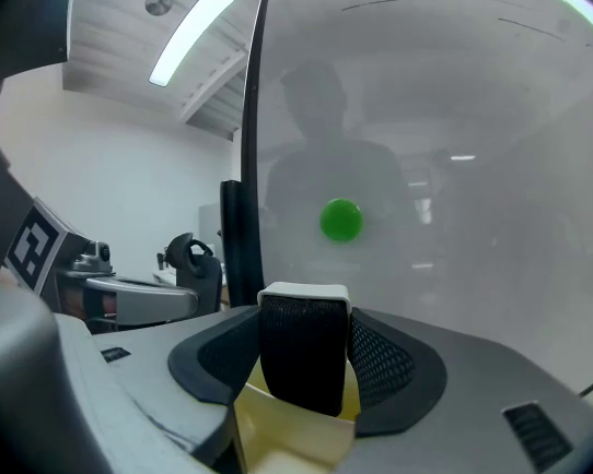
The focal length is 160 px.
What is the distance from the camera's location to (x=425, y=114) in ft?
0.266

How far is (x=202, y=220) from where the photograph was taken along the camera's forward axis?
2.274 m

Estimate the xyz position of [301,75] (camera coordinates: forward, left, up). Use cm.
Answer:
(12.2, -0.2, 16.0)

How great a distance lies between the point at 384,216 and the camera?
106 mm

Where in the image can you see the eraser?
(304,351)

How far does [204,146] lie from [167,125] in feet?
2.178

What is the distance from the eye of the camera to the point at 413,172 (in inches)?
3.68

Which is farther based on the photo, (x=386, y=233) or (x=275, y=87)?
(x=275, y=87)

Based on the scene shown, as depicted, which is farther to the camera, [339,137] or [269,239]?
[269,239]

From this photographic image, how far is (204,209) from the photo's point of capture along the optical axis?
7.346 feet

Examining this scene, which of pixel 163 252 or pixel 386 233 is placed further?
pixel 163 252

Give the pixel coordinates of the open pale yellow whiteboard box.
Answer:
(287, 440)

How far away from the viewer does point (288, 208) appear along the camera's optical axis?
137 millimetres

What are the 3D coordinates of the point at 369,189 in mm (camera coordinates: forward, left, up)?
(108, -52, 34)

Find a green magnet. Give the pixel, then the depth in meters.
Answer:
(340,218), 0.113 meters

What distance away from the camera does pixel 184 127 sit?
1.997 metres

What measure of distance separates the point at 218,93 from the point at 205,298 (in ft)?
8.650

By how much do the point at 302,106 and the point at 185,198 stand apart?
262.9 centimetres

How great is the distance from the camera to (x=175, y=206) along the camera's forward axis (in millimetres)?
2037

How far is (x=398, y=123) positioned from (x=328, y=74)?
3.30 inches
